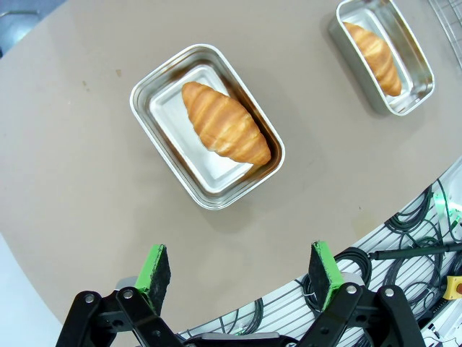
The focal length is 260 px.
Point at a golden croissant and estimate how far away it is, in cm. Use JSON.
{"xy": [224, 124], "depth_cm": 31.0}
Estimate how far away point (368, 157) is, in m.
0.374
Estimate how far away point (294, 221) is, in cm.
38.1
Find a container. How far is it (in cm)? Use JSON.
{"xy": [215, 181], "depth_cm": 36.5}
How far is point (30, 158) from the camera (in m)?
0.344
